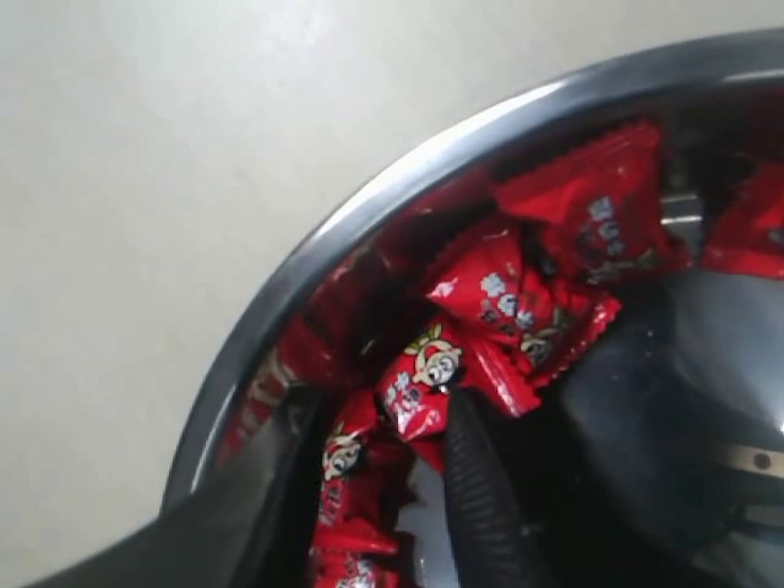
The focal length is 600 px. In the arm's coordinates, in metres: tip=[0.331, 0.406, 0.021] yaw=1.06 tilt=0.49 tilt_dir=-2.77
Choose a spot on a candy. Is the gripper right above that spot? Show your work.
Candy: pixel (594, 202)
Spot straight below the gripper: (397, 422)
Offset right in the image ≈ 0.037 m
Offset up in the image ≈ 0.045 m
Image right, in the arm's axes = (cos(yaw), sin(yaw)) = (cos(1.06), sin(1.06)) = (0.489, 0.872)
Image up, in the arm's axes = (-sin(yaw), cos(yaw)) = (-0.872, 0.489)
Move = offset right × image right + offset up × image up = 0.037 × (0.489, 0.872) + 0.045 × (-0.872, 0.489) = (-0.021, 0.054) m
New position = tip + move = (0.331, 0.406) + (-0.021, 0.054) = (0.310, 0.460) m
Distance to move = √((-0.021)² + 0.054²) = 0.058 m
Lined up (within 0.02 m)? 0.058 ≥ 0.02, so no
